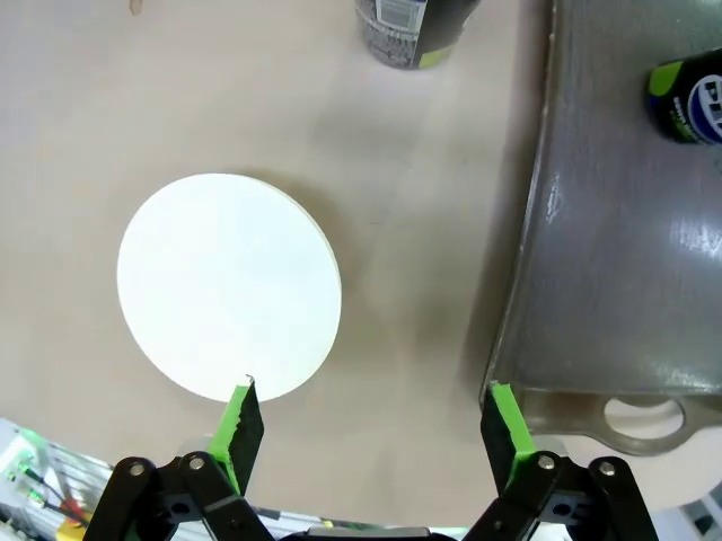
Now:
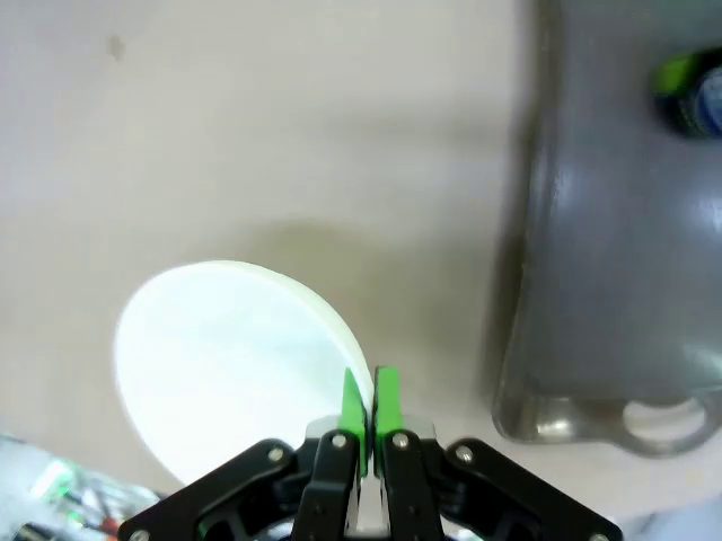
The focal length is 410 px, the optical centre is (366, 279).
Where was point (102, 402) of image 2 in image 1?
[74, 372]
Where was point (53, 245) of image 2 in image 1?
[41, 201]
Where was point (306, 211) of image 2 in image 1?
[308, 182]
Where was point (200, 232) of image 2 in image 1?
hidden
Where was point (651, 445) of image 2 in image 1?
[630, 443]
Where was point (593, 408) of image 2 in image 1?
[575, 402]
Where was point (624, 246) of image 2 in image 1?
[614, 243]
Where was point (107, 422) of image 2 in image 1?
[78, 392]
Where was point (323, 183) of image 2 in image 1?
[328, 155]
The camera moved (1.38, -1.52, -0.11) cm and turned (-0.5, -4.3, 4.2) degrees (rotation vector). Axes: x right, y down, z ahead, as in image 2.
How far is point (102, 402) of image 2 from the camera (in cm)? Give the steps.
In image 1: (74, 372)
Lens distortion: too large to triangulate
Depth by eye ≈ 27.6 cm
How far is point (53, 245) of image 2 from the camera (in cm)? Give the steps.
In image 1: (41, 201)
Lens distortion: too large to triangulate
Depth by eye ≈ 23.6 cm
